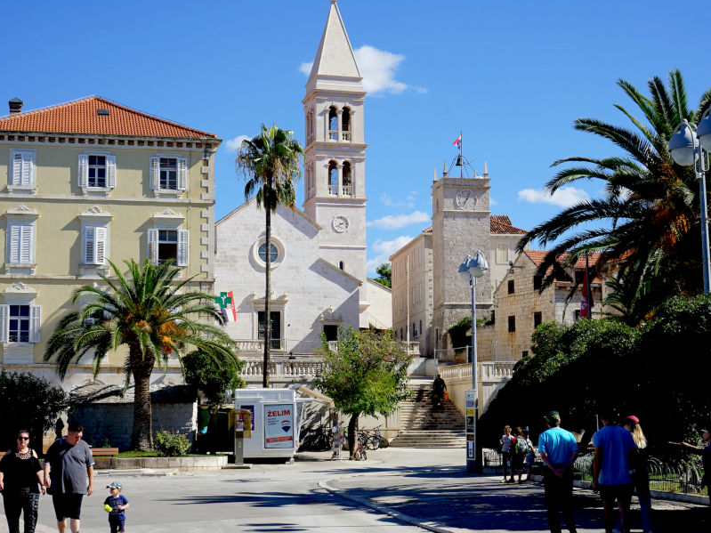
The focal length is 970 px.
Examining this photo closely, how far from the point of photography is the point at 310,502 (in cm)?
2045

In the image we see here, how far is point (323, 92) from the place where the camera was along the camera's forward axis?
68207 millimetres

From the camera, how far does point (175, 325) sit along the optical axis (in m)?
35.3

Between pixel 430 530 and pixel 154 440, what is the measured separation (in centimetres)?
2318

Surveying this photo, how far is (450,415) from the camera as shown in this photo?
44.6 metres

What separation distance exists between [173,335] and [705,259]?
22.5 meters

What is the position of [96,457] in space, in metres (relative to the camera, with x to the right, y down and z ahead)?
(-8.61, 6.36, 32.38)

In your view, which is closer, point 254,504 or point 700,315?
point 700,315

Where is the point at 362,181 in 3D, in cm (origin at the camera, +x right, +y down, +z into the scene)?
(50, -589, 6775)

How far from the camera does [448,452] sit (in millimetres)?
38503

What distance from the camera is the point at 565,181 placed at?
2348 centimetres

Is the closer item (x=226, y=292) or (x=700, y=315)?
(x=700, y=315)

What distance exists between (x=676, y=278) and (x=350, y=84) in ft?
160

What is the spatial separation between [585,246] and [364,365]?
1589cm

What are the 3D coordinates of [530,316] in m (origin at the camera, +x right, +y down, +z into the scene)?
(11.03, 3.14, 61.07)

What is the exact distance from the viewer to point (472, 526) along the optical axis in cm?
1527

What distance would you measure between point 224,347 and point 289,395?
12.6 ft

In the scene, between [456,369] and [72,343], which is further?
[456,369]

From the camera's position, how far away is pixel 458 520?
52.6 ft

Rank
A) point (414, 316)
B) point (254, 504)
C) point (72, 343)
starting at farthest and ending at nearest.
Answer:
point (414, 316), point (72, 343), point (254, 504)

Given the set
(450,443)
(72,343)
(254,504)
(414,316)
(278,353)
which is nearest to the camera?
(254,504)

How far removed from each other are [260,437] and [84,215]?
47.6ft

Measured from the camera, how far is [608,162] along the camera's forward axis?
23.4 metres
